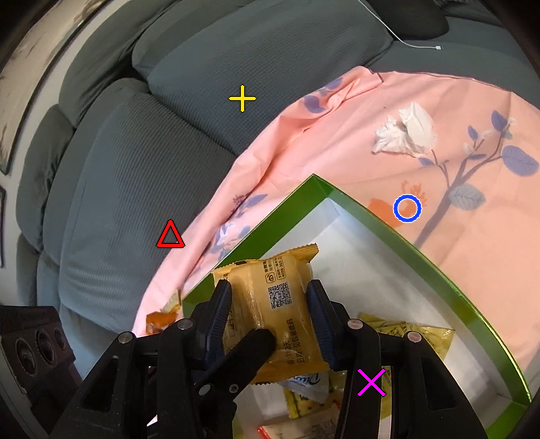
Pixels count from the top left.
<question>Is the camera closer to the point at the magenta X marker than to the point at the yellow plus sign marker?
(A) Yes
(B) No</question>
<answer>A</answer>
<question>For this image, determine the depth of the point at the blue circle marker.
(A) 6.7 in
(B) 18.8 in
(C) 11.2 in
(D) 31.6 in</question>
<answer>A</answer>
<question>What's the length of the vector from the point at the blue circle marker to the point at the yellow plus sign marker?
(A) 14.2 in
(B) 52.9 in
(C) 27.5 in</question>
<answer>A</answer>
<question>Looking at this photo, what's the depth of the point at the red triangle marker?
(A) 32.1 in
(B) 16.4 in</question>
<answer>B</answer>
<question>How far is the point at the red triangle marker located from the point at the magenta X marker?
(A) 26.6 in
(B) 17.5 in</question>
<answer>B</answer>
